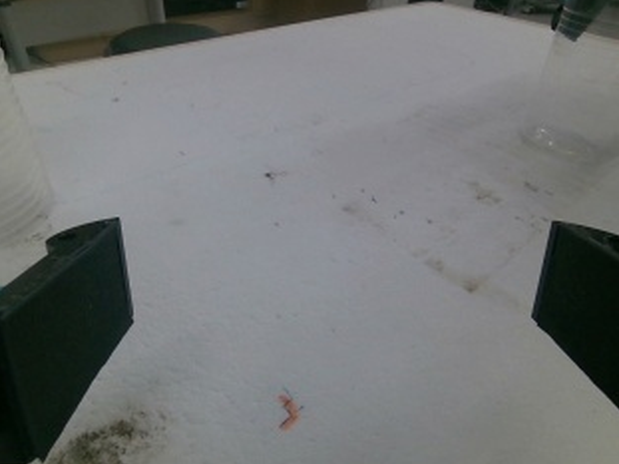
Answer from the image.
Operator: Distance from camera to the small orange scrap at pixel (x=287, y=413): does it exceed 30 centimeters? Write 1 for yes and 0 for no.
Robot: 0
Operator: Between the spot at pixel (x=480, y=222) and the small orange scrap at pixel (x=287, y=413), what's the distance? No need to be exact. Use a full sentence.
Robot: Measured point to point, the spot at pixel (x=480, y=222) and the small orange scrap at pixel (x=287, y=413) are 14 centimeters apart.
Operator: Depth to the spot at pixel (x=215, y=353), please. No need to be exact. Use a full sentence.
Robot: The distance from the camera to the spot at pixel (x=215, y=353) is 15 centimeters.
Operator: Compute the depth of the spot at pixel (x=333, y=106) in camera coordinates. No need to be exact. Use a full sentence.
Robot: Seen from the camera, the spot at pixel (x=333, y=106) lies at a depth of 32 centimeters.
